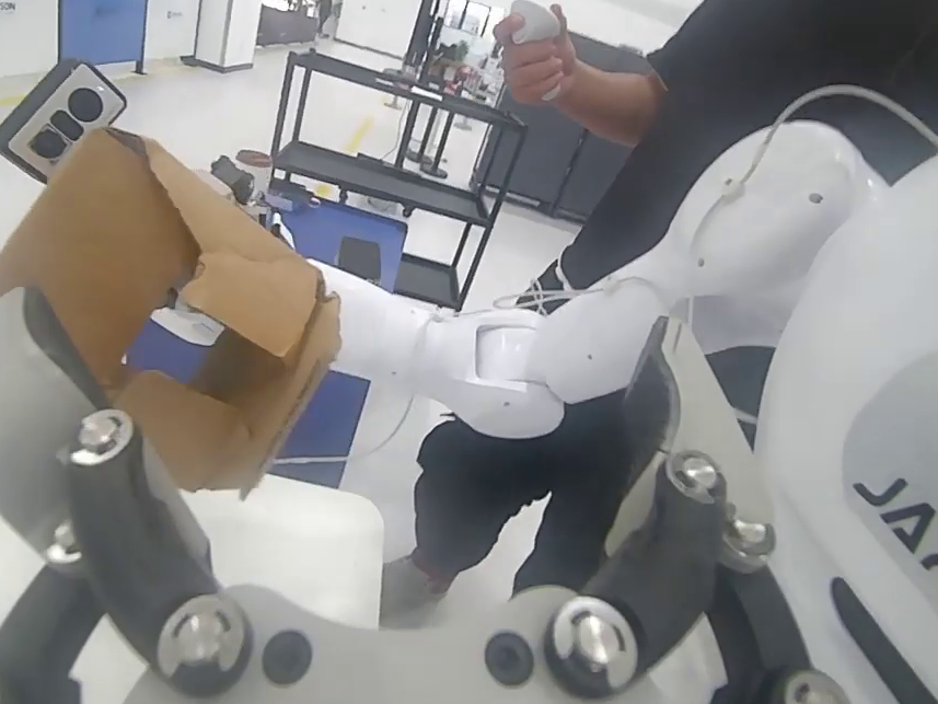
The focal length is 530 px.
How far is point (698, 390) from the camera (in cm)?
10.1
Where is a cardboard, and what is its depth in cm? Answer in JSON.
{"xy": [124, 229], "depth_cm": 13.8}
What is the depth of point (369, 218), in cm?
136.8
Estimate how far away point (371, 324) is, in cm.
43.1
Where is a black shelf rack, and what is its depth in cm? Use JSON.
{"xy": [430, 281], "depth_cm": 211.6}
